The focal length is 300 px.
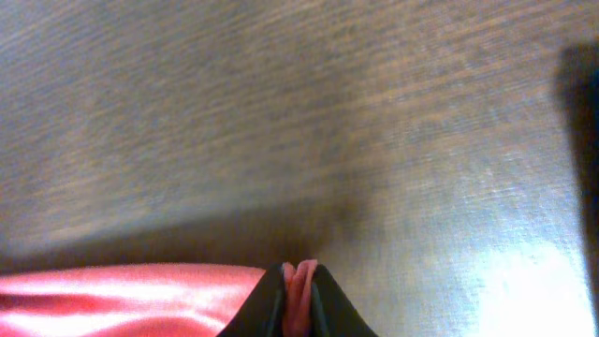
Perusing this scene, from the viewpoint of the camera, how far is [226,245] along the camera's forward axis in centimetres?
12.5

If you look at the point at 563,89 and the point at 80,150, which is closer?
the point at 563,89

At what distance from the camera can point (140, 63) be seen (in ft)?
0.41

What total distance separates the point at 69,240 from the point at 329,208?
13.4 centimetres

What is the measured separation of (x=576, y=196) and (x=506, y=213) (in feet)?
0.06

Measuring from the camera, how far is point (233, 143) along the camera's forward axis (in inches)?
4.68

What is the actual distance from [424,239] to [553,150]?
0.152 feet

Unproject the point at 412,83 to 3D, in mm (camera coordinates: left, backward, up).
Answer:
(-37, -98, 27)

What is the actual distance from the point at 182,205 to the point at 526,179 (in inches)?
4.91

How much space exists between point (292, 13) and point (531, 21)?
0.07 m

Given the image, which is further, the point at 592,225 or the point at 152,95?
the point at 152,95

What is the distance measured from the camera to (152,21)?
0.12 meters

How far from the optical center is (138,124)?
13.0 cm

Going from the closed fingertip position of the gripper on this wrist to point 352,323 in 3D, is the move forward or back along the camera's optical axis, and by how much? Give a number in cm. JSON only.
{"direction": "back", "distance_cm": 3.6}

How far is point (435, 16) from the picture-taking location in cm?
9.4

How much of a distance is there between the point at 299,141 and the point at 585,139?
0.09 meters

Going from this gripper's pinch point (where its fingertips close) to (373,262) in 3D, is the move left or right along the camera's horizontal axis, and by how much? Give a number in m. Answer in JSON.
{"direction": "right", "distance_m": 0.028}

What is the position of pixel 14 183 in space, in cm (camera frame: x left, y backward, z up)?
(14.8, -15.7, -0.9)

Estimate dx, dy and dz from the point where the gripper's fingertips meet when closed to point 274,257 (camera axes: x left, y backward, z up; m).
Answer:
(0.008, -0.025, -0.001)

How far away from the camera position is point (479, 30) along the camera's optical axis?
91 millimetres

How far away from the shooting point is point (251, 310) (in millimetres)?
64

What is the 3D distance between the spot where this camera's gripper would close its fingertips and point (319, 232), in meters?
0.02

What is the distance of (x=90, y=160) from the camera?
0.14 meters

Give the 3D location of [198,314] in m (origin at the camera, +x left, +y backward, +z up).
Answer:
(0.039, -0.121, -0.059)

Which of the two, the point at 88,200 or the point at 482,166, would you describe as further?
the point at 88,200
